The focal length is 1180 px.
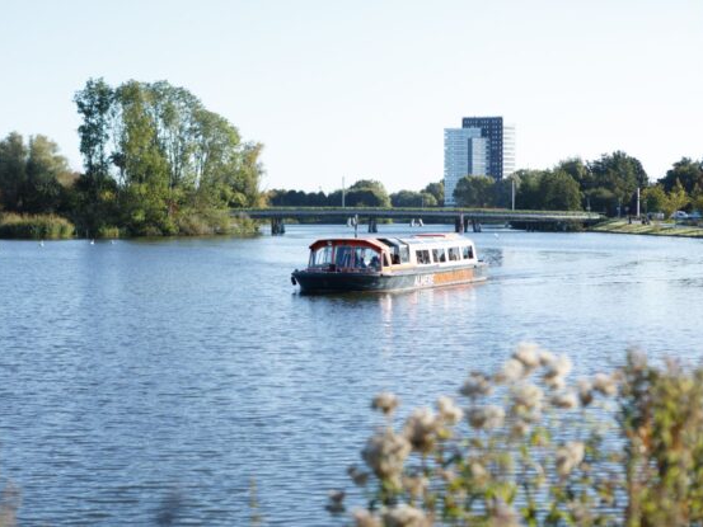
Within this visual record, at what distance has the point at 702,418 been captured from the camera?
22.7 ft

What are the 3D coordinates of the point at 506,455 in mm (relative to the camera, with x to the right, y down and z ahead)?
(860, 1064, 6547)

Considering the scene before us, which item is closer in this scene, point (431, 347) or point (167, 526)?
point (167, 526)

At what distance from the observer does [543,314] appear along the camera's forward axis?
148 ft

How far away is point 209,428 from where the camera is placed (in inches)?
834

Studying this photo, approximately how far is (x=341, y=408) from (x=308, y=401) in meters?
1.15

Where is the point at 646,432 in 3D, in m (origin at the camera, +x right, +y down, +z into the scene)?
(1.78, 1.02, 7.13)

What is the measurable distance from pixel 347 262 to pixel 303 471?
34730 mm

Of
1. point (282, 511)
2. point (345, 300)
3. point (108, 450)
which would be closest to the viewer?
point (282, 511)

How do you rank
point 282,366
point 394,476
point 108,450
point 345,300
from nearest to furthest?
1. point 394,476
2. point 108,450
3. point 282,366
4. point 345,300

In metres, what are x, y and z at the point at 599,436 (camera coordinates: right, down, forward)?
(1.55, 1.08, 7.41)

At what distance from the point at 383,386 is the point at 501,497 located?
20.0 metres

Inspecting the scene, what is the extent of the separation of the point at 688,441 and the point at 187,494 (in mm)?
10642

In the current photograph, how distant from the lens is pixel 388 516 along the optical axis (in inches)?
222

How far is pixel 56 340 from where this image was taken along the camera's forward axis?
3515 centimetres

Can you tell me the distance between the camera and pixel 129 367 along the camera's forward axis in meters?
29.5

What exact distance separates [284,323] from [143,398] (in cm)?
1629

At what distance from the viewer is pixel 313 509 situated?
1558 centimetres

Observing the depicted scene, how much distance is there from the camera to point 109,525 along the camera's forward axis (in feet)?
49.6

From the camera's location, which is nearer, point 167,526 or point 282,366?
point 167,526

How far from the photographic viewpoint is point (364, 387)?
2625cm

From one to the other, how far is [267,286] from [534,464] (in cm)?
5095

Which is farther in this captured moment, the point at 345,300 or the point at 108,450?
the point at 345,300
